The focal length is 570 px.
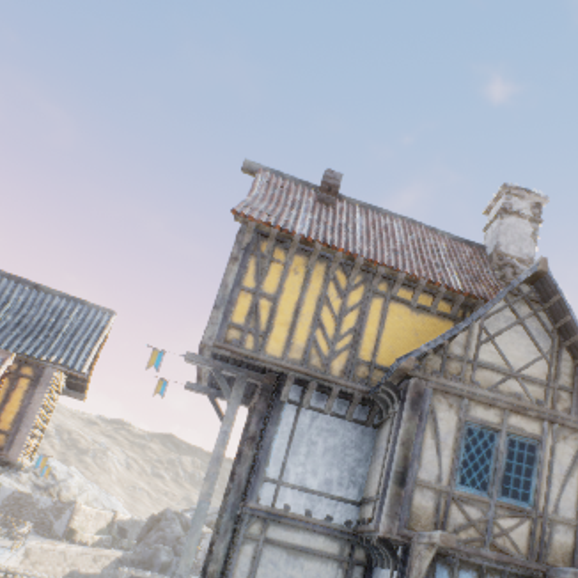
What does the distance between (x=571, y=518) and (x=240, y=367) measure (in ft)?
24.9

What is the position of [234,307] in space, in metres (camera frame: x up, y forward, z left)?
(-0.48, 12.64, 1.12)

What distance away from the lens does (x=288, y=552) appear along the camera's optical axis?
11292mm

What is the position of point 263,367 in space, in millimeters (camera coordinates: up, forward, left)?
(-1808, 12605, 524)

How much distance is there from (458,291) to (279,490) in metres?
6.20

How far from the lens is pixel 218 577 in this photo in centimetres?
1108

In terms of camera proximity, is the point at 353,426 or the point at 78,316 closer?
the point at 353,426

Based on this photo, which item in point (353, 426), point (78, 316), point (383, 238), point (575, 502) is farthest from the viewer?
point (78, 316)

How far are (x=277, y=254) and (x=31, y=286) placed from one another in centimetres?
1181

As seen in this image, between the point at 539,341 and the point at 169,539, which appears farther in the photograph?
the point at 169,539

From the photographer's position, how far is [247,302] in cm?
1274

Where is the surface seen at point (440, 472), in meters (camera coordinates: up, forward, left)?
(-3.45, 10.05, -2.86)

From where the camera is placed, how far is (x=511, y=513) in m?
9.82

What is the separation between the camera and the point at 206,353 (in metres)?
12.6

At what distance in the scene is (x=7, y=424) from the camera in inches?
694

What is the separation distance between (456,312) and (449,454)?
4.25m

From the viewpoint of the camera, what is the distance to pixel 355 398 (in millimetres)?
12338

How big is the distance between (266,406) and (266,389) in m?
0.41

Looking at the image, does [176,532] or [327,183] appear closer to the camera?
[327,183]

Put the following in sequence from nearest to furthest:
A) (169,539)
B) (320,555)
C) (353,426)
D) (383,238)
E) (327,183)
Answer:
(320,555)
(353,426)
(383,238)
(327,183)
(169,539)

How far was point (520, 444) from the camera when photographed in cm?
1042

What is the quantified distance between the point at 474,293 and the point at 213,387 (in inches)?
285

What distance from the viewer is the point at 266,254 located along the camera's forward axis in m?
13.2
